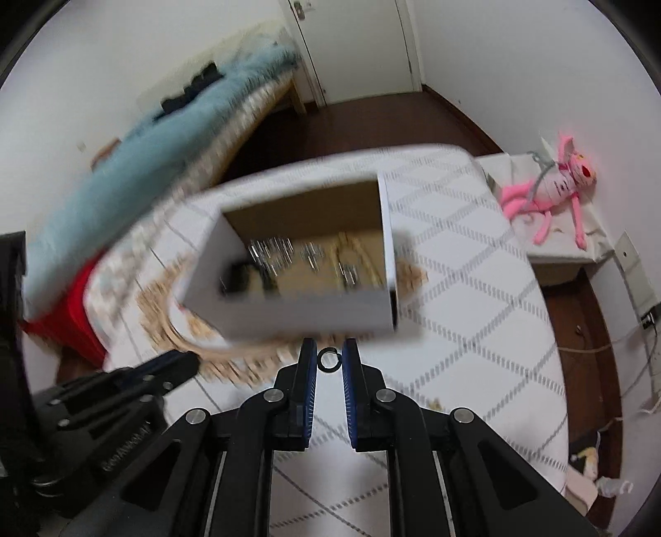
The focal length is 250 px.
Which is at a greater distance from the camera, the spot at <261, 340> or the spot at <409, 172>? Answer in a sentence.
The spot at <409, 172> lies farther out.
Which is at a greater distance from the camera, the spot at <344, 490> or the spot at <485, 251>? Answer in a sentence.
The spot at <485, 251> lies farther out.
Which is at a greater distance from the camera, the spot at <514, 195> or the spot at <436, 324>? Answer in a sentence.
The spot at <514, 195> lies farther out.
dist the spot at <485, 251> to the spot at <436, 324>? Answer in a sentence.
The distance is about 9.6 centimeters.
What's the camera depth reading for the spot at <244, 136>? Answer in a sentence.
The spot at <244, 136> sits about 85.0 centimeters away.
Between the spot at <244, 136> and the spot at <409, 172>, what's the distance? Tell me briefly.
Around 81.2 centimeters.
